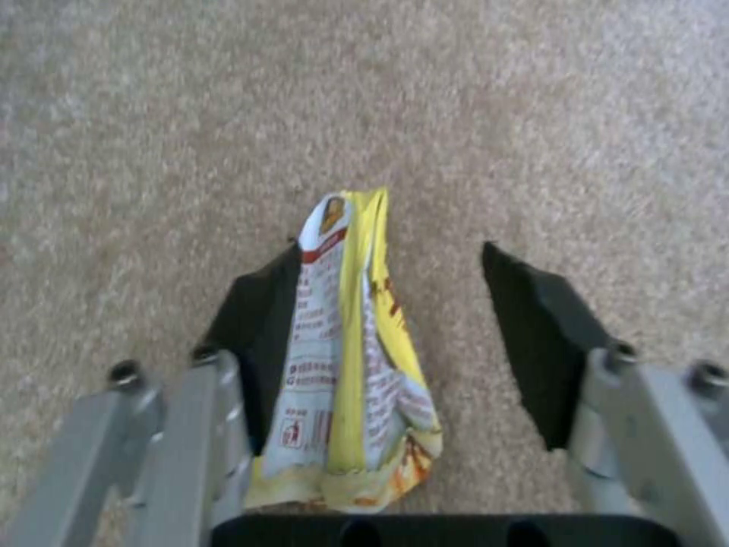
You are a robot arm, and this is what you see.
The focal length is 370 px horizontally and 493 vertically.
Q: How far off is the point at x=147, y=241 from whoever took this picture?
A: 16.7 centimetres
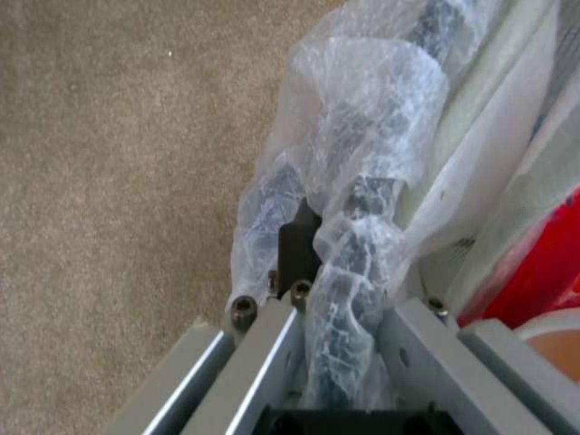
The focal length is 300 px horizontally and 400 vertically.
Q: How far off is the point at x=34, y=292 from whoever took this picture?
A: 34.1 centimetres
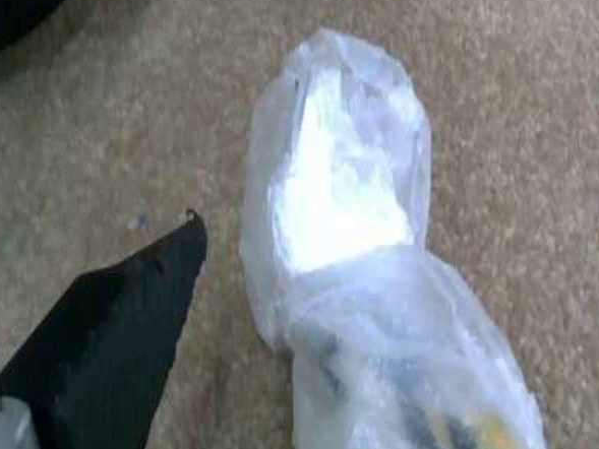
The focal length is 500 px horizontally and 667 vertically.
Q: How far off is the point at x=523, y=17 from whoever took this picture?
A: 25.5 centimetres
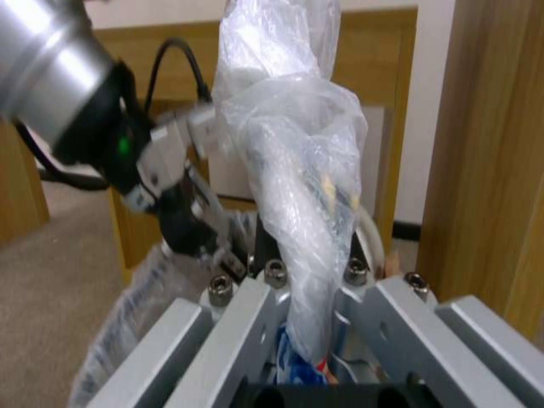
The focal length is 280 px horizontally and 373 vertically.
Q: How far off is the point at x=490, y=230 from whoever took this picture?
A: 28.5 centimetres
